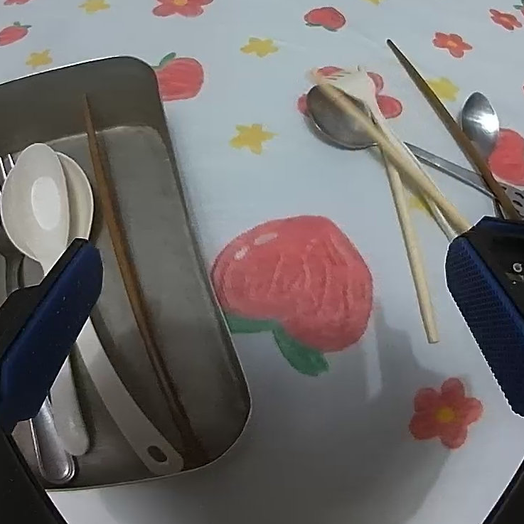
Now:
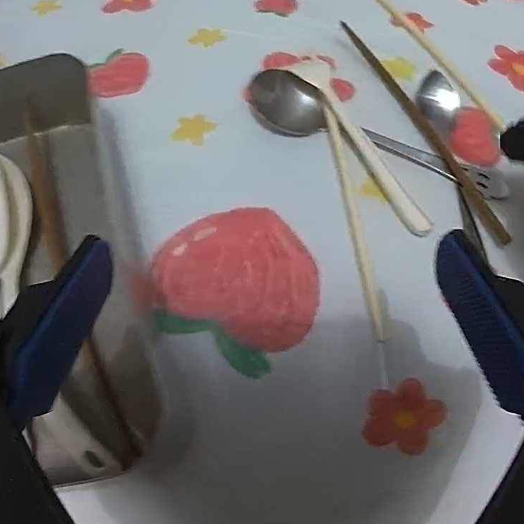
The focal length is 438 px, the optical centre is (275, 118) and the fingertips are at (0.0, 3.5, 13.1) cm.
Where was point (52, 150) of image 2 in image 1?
[108, 150]
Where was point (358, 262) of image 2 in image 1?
[412, 271]
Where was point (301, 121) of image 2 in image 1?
[355, 135]
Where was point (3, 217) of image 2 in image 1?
[63, 215]
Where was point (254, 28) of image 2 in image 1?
[304, 41]
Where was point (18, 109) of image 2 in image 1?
[77, 108]
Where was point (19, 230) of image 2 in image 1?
[79, 229]
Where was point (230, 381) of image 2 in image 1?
[289, 379]
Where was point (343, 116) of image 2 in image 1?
[389, 131]
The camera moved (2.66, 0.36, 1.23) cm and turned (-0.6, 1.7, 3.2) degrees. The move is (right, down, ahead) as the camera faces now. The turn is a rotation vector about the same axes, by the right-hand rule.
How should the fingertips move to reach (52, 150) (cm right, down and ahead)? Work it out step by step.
In image 1: (108, 150)
Lens distortion: too large to triangulate
Depth by eye ≈ 24.1 cm
Right of the camera ≈ -13.5 cm
Down from the camera ≈ 1.9 cm
Offset = (right, down, depth) − fingertips = (-13.5, 1.9, 24.1) − (0.0, 3.5, 13.1) = (-13.5, -1.6, 11.0) cm
Between the fingers? no
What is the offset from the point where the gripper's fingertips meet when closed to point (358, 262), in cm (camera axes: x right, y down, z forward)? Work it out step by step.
In image 1: (412, 271)
Lens distortion: too large to triangulate
Depth by eye ≈ 20.0 cm
Right of the camera ≈ 4.0 cm
Down from the camera ≈ 6.9 cm
Offset = (right, down, depth) − fingertips = (4.0, 6.9, 20.0) − (0.0, 3.5, 13.1) = (4.0, 3.4, 6.9) cm
Between the fingers? no
